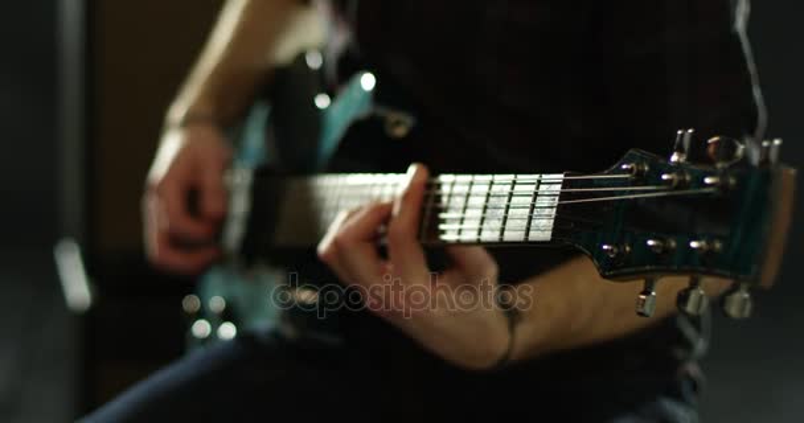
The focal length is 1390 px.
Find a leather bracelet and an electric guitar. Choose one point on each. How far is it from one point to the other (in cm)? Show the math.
Leather bracelet: pixel (512, 325), depth ≈ 107.8 cm
Electric guitar: pixel (521, 210), depth ≈ 97.1 cm
Difference in the image plane ≈ 8.9 cm
Depth difference = 107.8 - 97.1 = 10.7 cm
Total distance = √(difference in the image plane² + depth difference²) = √(8.9² + 10.7²) = 13.9 cm
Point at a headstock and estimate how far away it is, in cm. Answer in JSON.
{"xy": [689, 220], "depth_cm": 87.9}
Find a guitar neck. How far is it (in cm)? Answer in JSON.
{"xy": [438, 208], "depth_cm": 105.4}
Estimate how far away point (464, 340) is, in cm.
107.5
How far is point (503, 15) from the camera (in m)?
1.21
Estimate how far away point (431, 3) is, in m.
1.27
